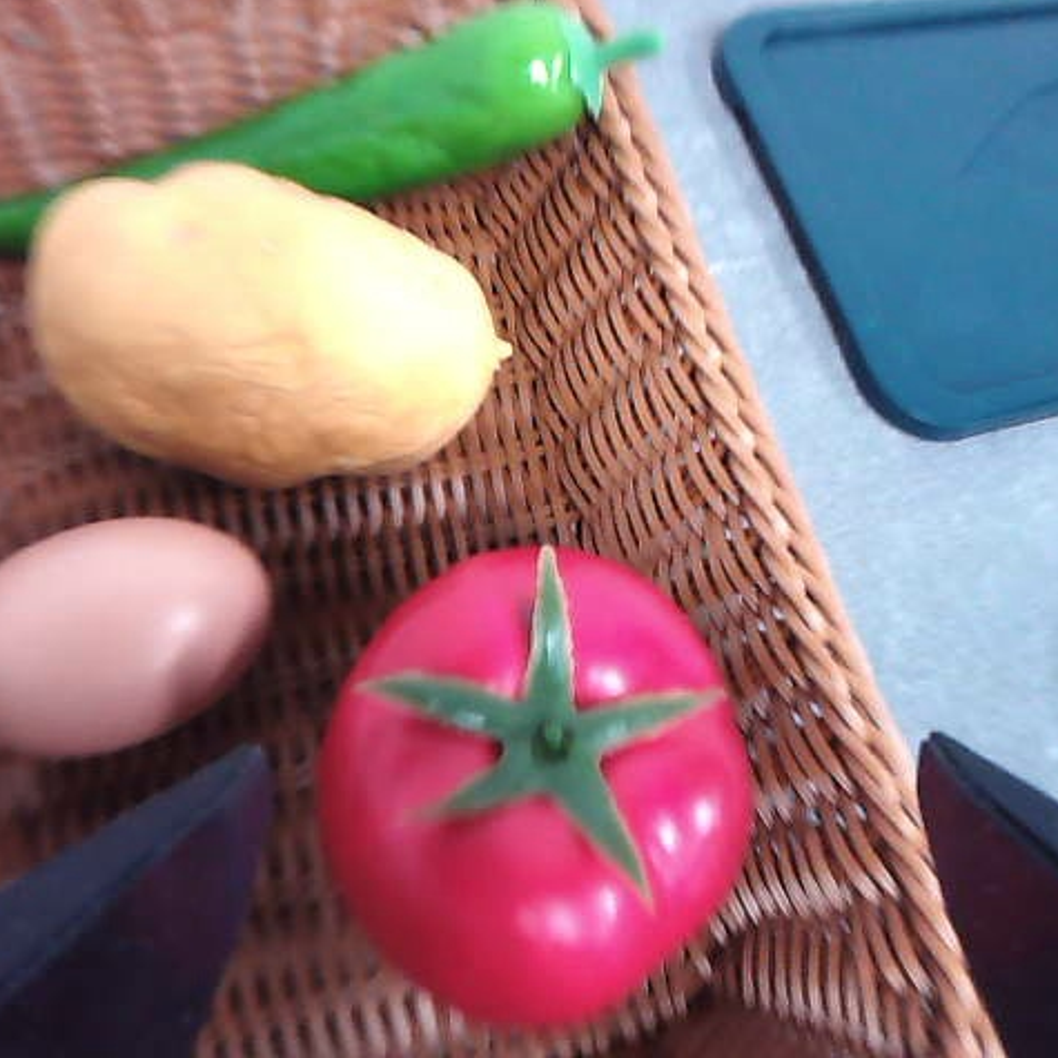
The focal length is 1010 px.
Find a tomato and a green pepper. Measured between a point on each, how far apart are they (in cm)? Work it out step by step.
Tomato: pixel (540, 791), depth ~ 16.0 cm
Green pepper: pixel (451, 105), depth ~ 23.4 cm
Difference across the image ~ 14.1 cm
Depth difference = 23.4 - 16.0 = 7.4 cm
Straight-line distance = sqrt(difference across the image**2 + depth difference**2) = sqrt(14.1**2 + 7.4**2) = 15.9 cm
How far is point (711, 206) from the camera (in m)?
0.32
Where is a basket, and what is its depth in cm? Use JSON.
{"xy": [618, 439], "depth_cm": 24.2}
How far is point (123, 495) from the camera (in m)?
0.24
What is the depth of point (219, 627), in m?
0.20
